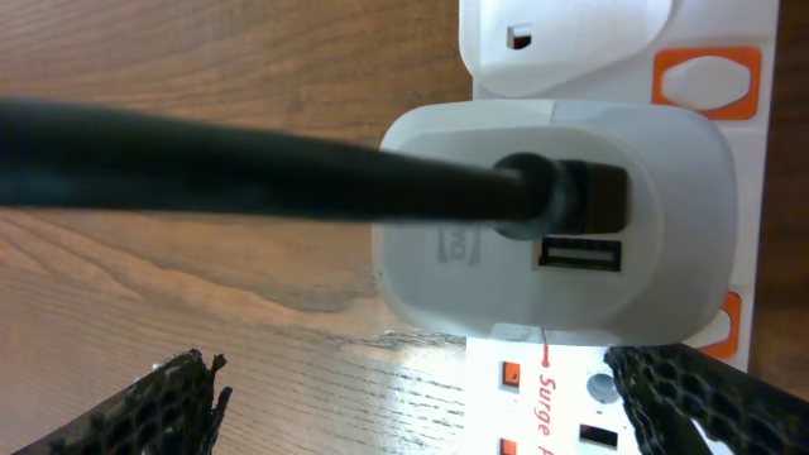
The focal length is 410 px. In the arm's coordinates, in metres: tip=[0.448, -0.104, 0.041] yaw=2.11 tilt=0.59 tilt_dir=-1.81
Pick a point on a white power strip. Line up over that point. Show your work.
White power strip: at (673, 52)
Where the gripper would land: (466, 322)
Error right in the image ≈ 0.055 m
Error up in the image ≈ 0.073 m
Image right, in the arm's axes = (cos(yaw), sin(yaw)) = (cos(2.11), sin(2.11)) = (-0.513, 0.858)
Image up, in the arm's axes = (-sin(yaw), cos(yaw)) = (-0.858, -0.513)
Move = error right × image right + error up × image up = 0.055 × (-0.513, 0.858) + 0.073 × (-0.858, -0.513) = (-0.091, 0.010) m
Target = tip + move = (0.448, -0.104) + (-0.091, 0.010) = (0.357, -0.094) m
Distance to move = √((-0.091)² + 0.010²) = 0.092 m
Lined up already (within 0.02 m)? 0.092 ≥ 0.02, so no
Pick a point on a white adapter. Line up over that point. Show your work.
White adapter: at (625, 288)
Where the gripper would land: (466, 322)
Error right in the image ≈ 0.045 m
Error up in the image ≈ 0.025 m
Image right, in the arm's axes = (cos(yaw), sin(yaw)) = (cos(2.11), sin(2.11)) = (-0.513, 0.858)
Image up, in the arm's axes = (-sin(yaw), cos(yaw)) = (-0.858, -0.513)
Move = error right × image right + error up × image up = 0.045 × (-0.513, 0.858) + 0.025 × (-0.858, -0.513) = (-0.045, 0.026) m
Target = tip + move = (0.448, -0.104) + (-0.045, 0.026) = (0.403, -0.078) m
Distance to move = √((-0.045)² + 0.026²) = 0.052 m
Lined up already (within 0.02 m)? 0.052 ≥ 0.02, so no
